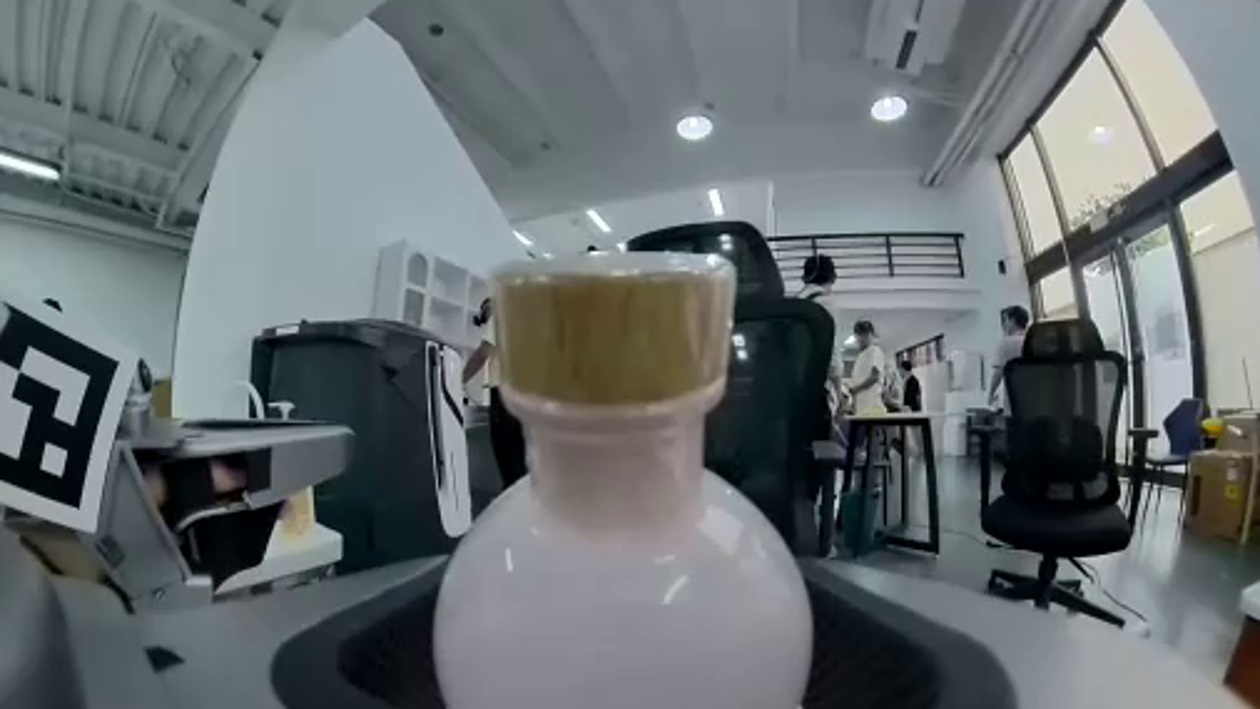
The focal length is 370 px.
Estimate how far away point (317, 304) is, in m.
1.889
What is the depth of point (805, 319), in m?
0.643
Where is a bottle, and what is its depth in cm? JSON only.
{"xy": [623, 638], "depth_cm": 4.7}
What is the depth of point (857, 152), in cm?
537.3
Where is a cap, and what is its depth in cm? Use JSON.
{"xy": [618, 337], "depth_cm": 4.7}
